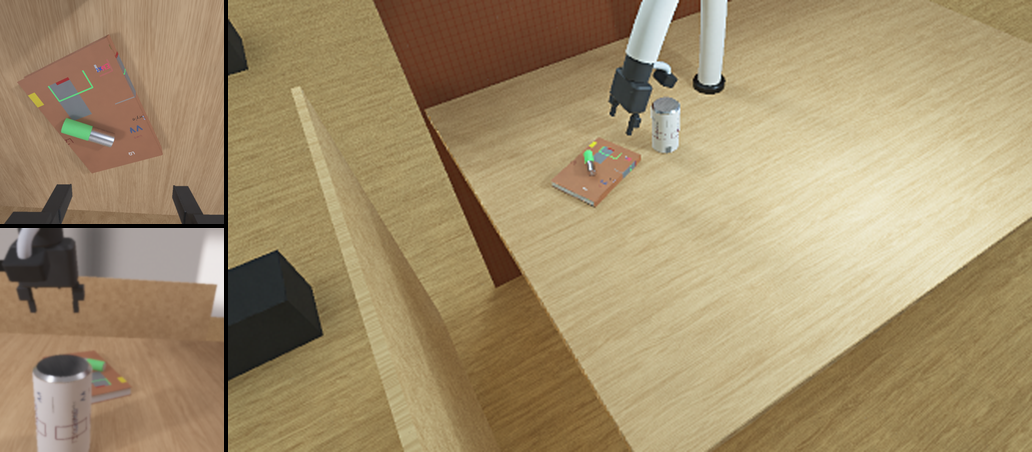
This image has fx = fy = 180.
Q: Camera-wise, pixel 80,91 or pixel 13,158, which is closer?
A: pixel 80,91
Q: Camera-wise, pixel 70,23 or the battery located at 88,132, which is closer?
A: pixel 70,23
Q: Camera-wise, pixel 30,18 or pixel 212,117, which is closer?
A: pixel 30,18
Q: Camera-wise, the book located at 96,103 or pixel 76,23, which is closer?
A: pixel 76,23
